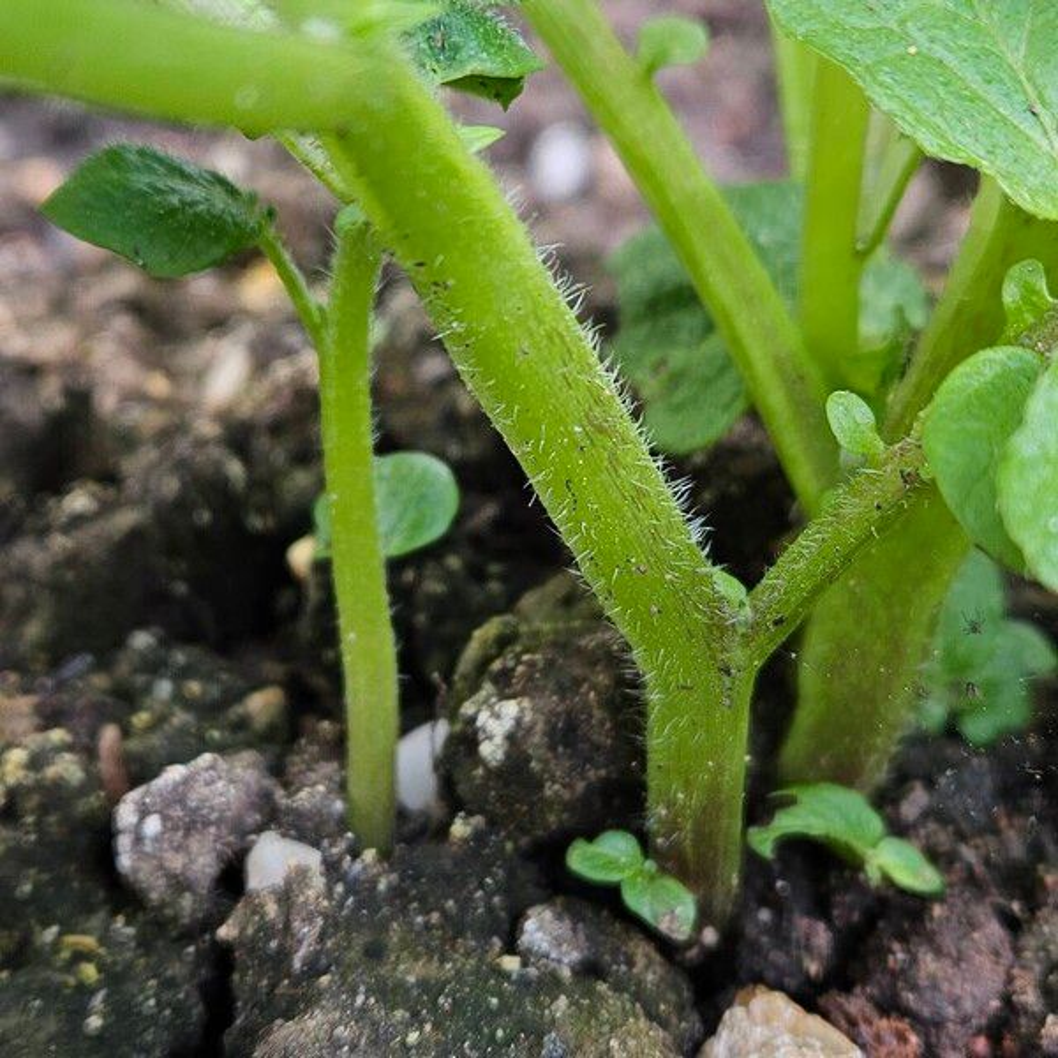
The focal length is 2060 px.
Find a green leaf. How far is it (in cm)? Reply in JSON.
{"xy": [693, 341], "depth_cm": 28.8}
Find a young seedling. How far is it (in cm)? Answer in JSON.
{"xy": [847, 836], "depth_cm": 24.0}
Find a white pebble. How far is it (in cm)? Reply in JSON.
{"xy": [420, 767], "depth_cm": 25.9}
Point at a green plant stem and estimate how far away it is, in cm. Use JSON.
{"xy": [357, 542], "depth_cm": 22.6}
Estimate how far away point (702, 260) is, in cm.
25.5
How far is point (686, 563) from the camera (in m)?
0.215
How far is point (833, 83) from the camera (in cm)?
25.2
